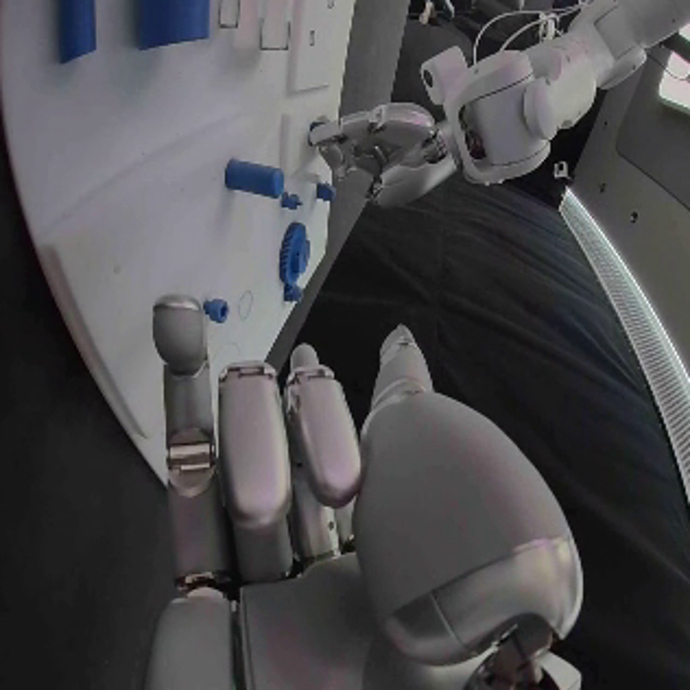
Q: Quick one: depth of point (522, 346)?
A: 107.7 cm
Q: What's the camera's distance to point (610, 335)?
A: 128.4 cm
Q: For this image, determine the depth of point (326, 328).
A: 97.4 cm
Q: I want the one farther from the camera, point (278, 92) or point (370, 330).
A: Point (370, 330)
